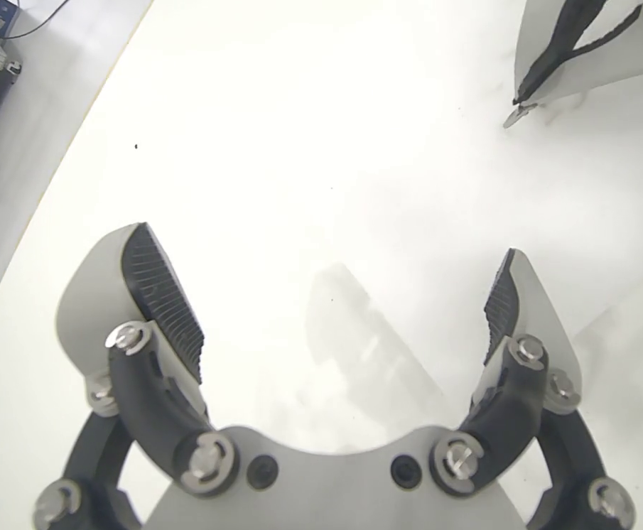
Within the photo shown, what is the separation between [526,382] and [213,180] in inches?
9.07

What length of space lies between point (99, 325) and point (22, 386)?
349 millimetres

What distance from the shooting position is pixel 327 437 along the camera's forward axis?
19.4 cm

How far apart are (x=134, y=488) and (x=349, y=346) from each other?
0.649ft

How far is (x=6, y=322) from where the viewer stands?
35.2 cm

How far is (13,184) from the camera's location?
199.3cm

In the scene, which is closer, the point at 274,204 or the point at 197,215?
the point at 274,204

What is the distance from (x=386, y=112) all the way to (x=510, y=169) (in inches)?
3.07

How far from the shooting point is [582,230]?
5.76 inches

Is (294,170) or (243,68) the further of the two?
(243,68)

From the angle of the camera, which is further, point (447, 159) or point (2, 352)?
point (2, 352)

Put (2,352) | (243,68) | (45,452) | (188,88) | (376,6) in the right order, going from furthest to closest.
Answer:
(2,352), (45,452), (188,88), (243,68), (376,6)

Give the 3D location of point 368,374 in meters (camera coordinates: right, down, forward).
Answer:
(0.025, 0.059, 0.187)

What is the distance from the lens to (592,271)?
0.14 metres

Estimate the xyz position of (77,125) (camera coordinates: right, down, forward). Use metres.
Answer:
(-1.281, -0.725, 1.738)

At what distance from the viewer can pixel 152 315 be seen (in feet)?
0.29

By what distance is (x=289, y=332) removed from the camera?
0.686ft

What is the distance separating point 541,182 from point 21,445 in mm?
466

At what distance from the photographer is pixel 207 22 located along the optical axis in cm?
27.0

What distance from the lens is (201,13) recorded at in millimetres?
275

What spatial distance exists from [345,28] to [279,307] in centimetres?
18.8

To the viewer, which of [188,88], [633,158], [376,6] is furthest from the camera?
[188,88]

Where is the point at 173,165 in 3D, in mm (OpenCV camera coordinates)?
(-118, -78, 268)
